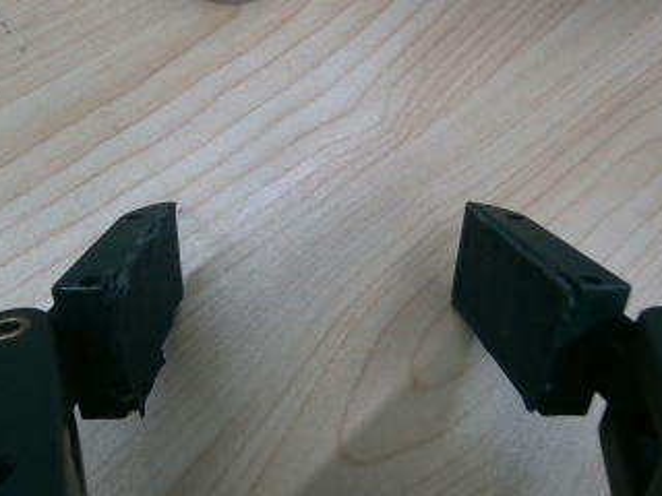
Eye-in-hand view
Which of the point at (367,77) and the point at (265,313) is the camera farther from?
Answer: point at (367,77)
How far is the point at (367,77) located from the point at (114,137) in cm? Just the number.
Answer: 7.6
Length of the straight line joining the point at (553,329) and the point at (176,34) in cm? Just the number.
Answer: 13.4
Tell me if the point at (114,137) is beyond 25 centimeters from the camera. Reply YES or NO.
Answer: NO.
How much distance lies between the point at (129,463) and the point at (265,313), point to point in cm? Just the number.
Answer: 4.1
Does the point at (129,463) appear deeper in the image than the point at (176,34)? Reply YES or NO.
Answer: NO.
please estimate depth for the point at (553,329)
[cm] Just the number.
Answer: 7.1
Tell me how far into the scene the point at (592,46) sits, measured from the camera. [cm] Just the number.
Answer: 15.1
